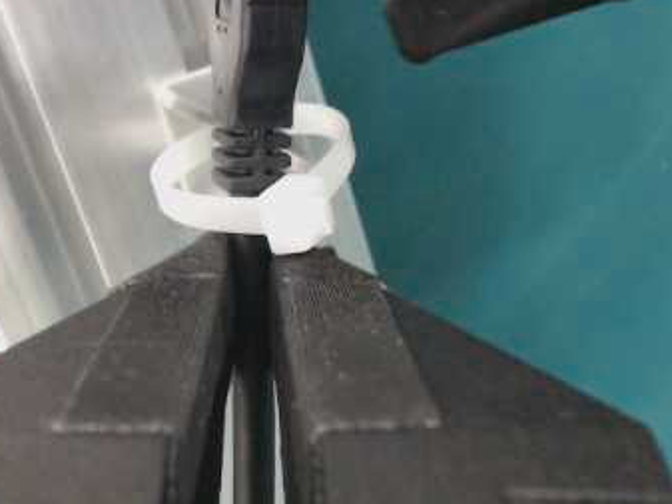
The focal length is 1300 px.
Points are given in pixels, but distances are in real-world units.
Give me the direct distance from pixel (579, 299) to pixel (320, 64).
roughly 7.1 centimeters
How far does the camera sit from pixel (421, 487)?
roughly 8.5 centimeters
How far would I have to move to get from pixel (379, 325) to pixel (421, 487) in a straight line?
roughly 3.3 centimeters
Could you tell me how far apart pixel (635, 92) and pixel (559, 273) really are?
roughly 3.7 centimeters
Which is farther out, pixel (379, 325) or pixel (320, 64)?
pixel (320, 64)
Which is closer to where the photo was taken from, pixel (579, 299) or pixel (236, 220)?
pixel (236, 220)
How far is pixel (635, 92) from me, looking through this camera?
roughly 24.2 centimeters
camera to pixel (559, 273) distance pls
roughly 25.0 centimeters
